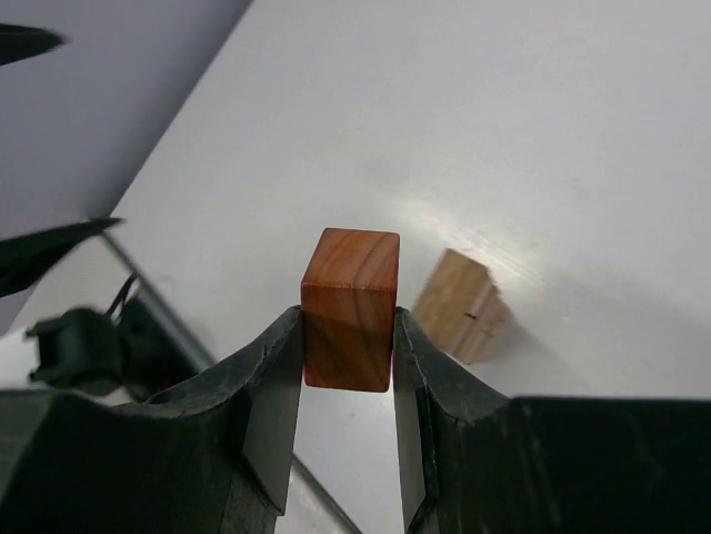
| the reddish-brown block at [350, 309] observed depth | 13.6 cm |
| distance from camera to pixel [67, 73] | 58.0 cm |
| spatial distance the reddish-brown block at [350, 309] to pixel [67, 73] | 65.3 cm |
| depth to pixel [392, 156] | 49.4 cm |
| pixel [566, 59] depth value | 43.6 cm |
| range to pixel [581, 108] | 42.0 cm |
